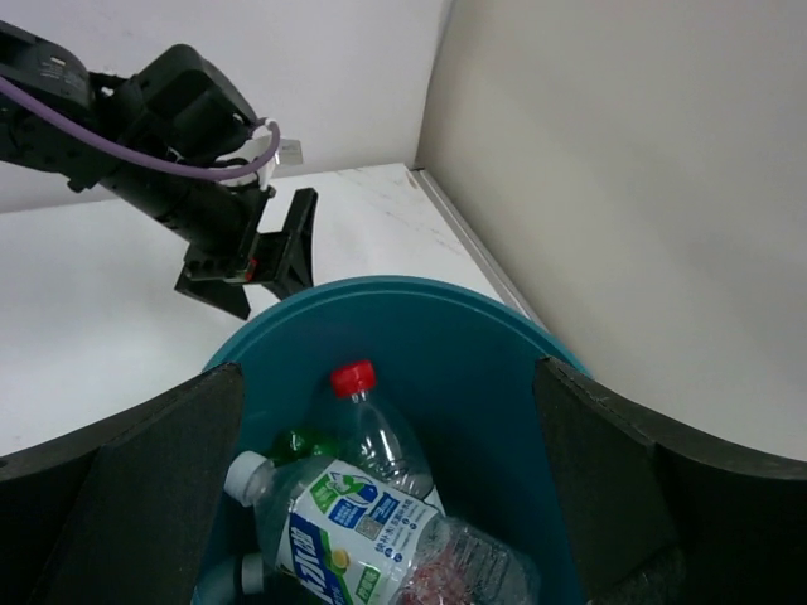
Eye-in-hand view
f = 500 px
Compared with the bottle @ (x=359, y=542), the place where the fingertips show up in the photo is higher.
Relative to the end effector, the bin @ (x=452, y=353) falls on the right.
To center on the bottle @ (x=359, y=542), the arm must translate left.
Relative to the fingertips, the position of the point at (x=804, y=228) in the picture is higher.
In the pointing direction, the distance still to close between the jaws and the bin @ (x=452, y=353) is 12.3 cm.
